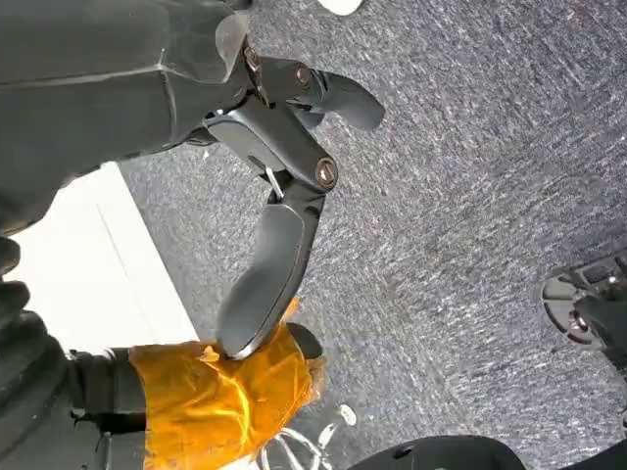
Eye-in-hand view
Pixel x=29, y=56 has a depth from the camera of 16.1 centimetres.
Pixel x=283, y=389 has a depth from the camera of 29.8 centimetres.
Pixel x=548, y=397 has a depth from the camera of 62.3 centimetres.
